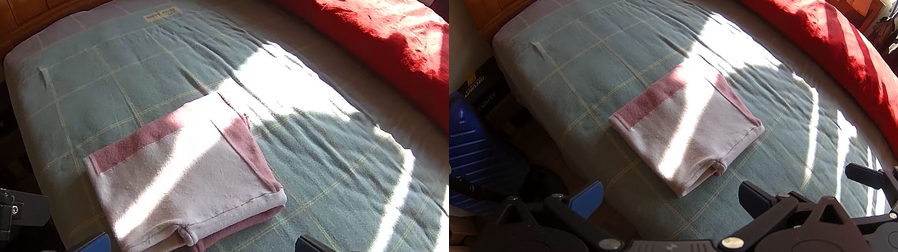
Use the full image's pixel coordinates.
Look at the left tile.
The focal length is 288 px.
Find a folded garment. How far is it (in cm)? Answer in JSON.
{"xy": [183, 183], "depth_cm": 41.7}
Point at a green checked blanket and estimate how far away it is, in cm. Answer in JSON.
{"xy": [310, 152], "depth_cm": 50.5}
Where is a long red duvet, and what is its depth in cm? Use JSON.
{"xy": [387, 21], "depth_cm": 59.3}
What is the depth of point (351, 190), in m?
0.461
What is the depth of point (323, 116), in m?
0.556
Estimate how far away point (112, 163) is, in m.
0.444
